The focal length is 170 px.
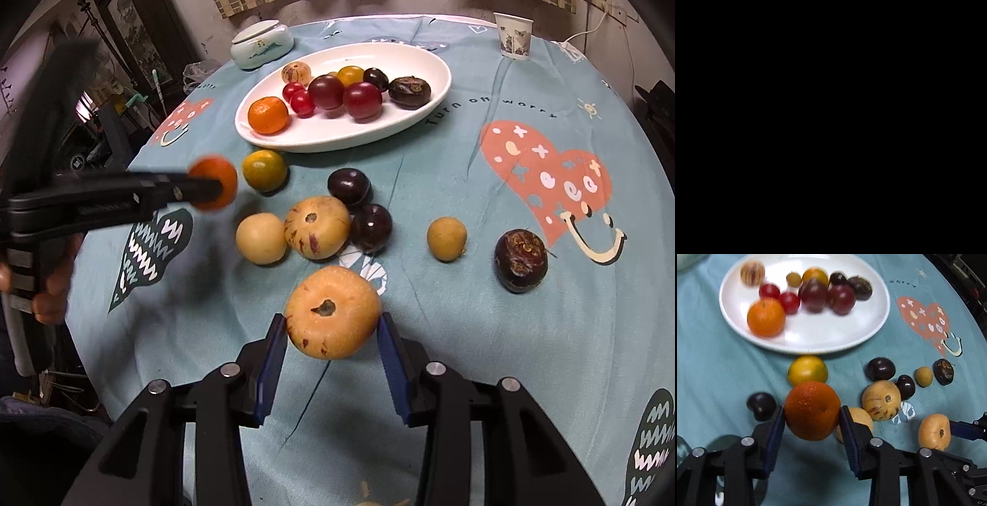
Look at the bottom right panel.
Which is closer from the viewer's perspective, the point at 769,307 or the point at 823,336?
the point at 769,307

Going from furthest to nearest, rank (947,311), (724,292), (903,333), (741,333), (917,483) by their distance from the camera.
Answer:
1. (947,311)
2. (903,333)
3. (724,292)
4. (741,333)
5. (917,483)

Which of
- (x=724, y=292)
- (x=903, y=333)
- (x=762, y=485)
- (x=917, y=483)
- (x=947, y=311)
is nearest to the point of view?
(x=917, y=483)

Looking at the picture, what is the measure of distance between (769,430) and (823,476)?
10.0 cm

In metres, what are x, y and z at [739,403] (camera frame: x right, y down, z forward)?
(-0.097, 0.026, 0.161)

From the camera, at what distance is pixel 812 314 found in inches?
8.61

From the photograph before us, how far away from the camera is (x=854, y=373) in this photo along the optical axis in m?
0.20

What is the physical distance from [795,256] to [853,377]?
25.4cm

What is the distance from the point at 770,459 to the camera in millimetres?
75

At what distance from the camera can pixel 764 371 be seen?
180 mm

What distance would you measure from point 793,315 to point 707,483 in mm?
210

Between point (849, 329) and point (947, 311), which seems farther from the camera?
point (947, 311)

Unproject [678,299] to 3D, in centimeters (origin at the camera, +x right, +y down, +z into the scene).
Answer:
(-26.7, -13.8, 18.1)

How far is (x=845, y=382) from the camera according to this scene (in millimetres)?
199

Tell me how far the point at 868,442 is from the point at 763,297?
0.21 meters

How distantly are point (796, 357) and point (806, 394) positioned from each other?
0.304ft

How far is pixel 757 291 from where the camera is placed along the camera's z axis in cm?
21.7

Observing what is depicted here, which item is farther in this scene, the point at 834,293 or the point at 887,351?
the point at 887,351

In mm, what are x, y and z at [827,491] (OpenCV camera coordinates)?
(-1, 115, 149)

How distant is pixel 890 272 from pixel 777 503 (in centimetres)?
45.3

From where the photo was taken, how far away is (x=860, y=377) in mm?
205

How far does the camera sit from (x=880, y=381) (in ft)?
0.61

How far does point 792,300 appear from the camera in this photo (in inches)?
7.57
